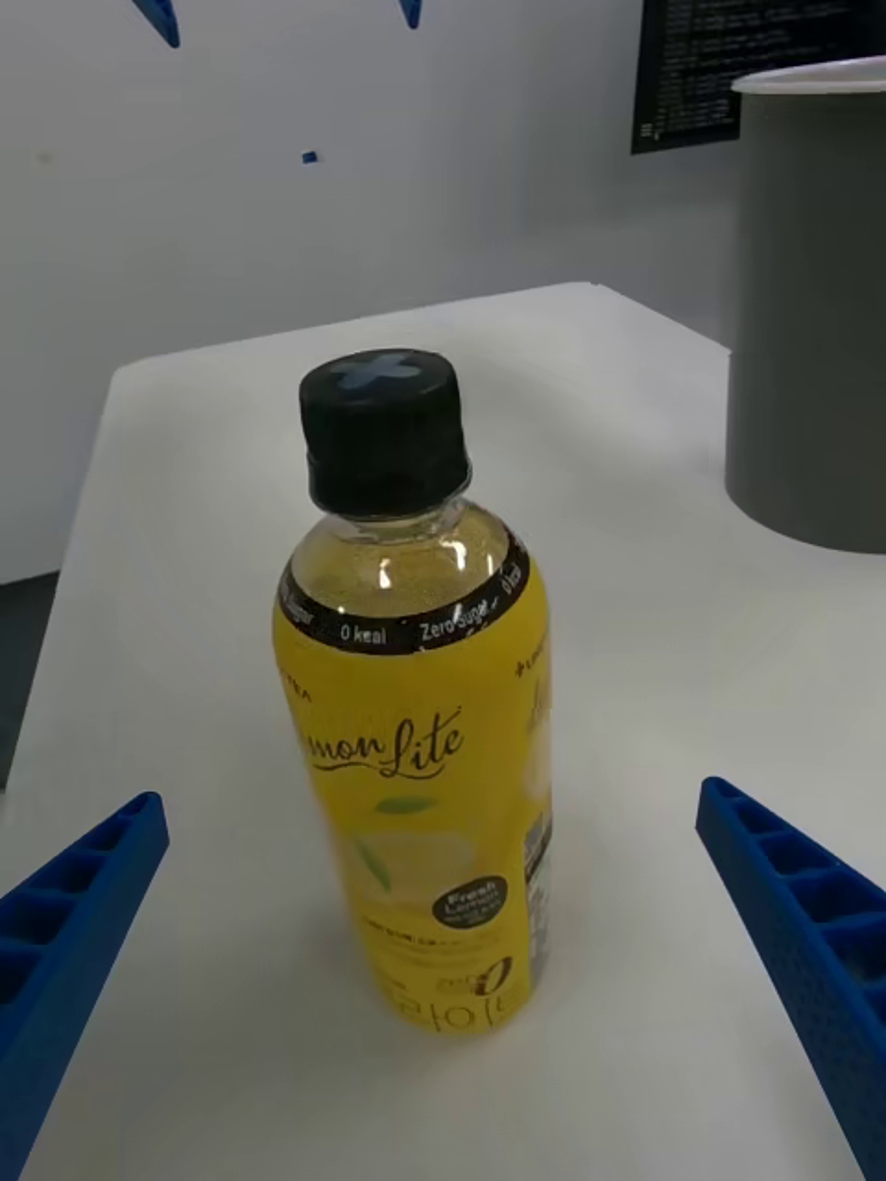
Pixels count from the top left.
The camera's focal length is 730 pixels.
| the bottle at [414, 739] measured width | 0.06 m. |
